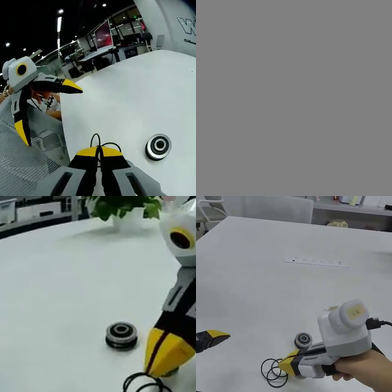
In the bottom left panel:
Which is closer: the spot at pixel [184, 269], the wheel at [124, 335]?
spot at pixel [184, 269]
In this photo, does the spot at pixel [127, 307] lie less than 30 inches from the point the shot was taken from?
Yes
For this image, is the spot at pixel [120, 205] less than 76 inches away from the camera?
Yes
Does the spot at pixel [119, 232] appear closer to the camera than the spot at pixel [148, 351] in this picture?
No
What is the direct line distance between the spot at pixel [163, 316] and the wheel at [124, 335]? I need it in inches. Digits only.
2.8
